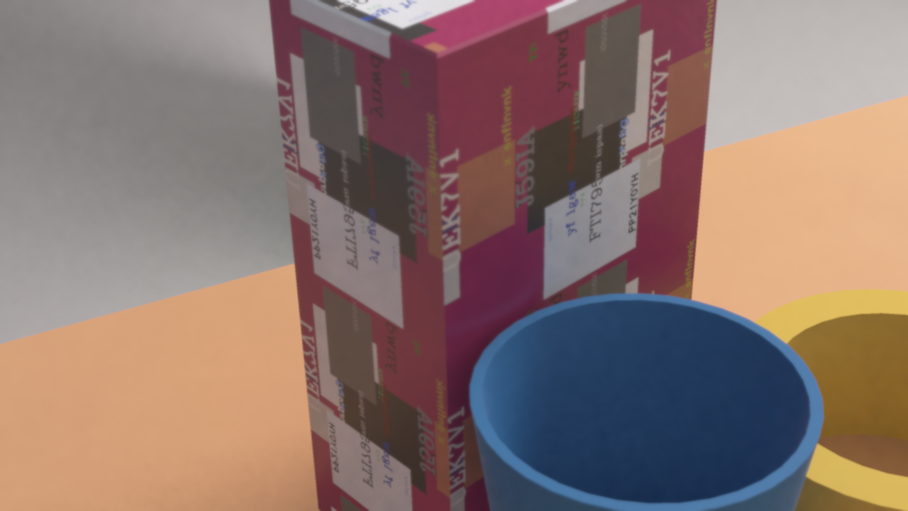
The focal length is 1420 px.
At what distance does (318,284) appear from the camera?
0.382 metres

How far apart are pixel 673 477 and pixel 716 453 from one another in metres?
0.017

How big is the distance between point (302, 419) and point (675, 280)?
0.139 m

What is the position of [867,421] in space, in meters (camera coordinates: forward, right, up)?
(0.458, 0.133, -0.054)

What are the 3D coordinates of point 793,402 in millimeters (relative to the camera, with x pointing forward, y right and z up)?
(342, 82, -35)

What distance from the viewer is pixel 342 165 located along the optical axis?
13.76 inches

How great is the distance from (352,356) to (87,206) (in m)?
1.626

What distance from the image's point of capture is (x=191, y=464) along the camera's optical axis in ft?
1.494

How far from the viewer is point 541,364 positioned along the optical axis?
1.199 ft

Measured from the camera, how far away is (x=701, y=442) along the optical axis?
0.376 m

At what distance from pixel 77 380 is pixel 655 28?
0.818 ft

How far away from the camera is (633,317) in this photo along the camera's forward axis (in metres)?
0.369

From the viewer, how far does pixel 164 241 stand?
1857 millimetres

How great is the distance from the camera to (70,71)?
2.301 m

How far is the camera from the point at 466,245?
337mm

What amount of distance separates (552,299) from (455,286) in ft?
0.130

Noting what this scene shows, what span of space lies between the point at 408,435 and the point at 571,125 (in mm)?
94

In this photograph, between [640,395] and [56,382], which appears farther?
[56,382]

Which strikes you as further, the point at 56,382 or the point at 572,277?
the point at 56,382

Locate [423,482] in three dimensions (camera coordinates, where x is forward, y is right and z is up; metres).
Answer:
(0.381, -0.008, -0.061)

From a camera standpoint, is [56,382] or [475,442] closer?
[475,442]
